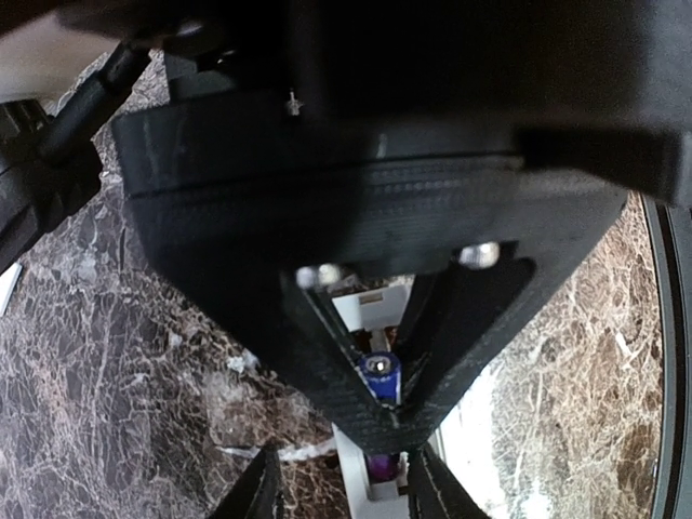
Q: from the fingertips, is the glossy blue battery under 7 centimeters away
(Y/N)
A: Y
